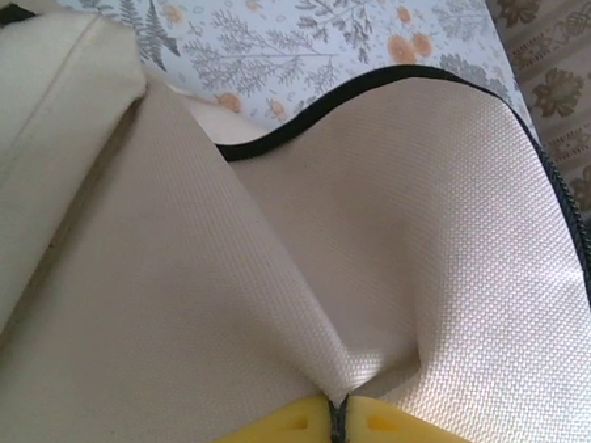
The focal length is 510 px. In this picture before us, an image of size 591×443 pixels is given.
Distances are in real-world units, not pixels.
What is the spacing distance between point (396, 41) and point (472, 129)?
1.564ft

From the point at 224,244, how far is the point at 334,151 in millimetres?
37

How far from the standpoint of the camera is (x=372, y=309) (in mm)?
102

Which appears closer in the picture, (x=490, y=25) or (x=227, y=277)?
(x=227, y=277)

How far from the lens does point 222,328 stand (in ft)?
0.37

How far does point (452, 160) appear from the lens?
0.346ft

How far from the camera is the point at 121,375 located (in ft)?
0.42

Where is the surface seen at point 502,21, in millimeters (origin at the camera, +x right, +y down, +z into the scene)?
(300, -289, 724)

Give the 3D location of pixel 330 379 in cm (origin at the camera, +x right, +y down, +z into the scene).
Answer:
(0.6, 2.8, 8.9)

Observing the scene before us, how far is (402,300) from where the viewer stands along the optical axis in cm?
10.0

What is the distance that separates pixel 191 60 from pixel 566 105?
520 mm

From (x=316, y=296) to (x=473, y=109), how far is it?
0.176ft

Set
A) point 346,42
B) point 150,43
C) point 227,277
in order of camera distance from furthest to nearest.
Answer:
point 346,42 > point 150,43 > point 227,277

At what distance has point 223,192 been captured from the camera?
0.13 metres

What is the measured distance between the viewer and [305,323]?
0.10 metres

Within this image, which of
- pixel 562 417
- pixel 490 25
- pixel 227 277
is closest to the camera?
pixel 562 417

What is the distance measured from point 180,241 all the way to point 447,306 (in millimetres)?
68

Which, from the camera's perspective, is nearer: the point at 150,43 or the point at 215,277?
the point at 215,277

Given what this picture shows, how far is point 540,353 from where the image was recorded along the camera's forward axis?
0.09 m

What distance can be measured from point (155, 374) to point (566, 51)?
713 millimetres

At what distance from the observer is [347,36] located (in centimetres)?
50.6

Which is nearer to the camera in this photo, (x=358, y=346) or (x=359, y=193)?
(x=358, y=346)

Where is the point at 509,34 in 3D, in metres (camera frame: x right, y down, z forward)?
(0.307, -0.268, 0.718)
